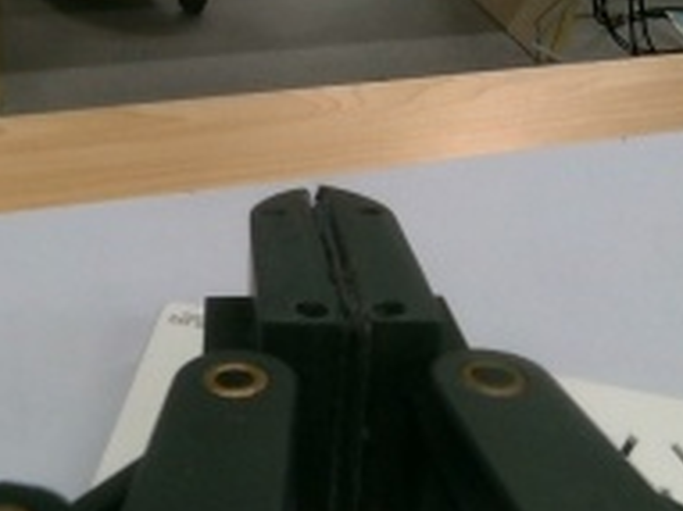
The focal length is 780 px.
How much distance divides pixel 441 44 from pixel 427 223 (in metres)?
1.517

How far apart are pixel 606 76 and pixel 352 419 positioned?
42.1cm

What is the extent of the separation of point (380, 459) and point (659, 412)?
164 millimetres

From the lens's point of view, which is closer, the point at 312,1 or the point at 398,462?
the point at 398,462

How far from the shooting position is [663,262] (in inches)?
12.24

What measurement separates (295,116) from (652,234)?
169 millimetres

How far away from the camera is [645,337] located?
280 mm

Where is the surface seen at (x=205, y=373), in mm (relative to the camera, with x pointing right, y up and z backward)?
(-13, -11, -71)

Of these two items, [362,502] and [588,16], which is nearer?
[362,502]

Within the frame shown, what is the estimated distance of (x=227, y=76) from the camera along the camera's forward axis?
5.026 ft

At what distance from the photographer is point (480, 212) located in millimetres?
317

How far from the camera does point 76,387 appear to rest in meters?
0.228

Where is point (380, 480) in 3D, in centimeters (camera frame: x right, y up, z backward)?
(0.4, -2.3, -8.3)

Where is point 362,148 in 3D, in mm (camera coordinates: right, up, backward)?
(9, 52, -376)

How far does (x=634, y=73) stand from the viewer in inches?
18.35

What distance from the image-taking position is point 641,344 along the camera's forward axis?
10.91 inches

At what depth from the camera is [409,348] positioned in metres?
0.080

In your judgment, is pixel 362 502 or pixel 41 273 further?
pixel 41 273

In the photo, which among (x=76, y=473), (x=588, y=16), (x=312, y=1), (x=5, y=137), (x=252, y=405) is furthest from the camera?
(x=312, y=1)

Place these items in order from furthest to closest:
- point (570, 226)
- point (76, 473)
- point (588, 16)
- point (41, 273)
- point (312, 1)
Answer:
point (312, 1) → point (588, 16) → point (570, 226) → point (41, 273) → point (76, 473)

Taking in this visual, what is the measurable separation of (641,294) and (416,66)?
56.07 inches

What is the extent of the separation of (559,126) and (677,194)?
3.36 inches

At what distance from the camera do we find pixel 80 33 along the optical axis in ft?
5.210
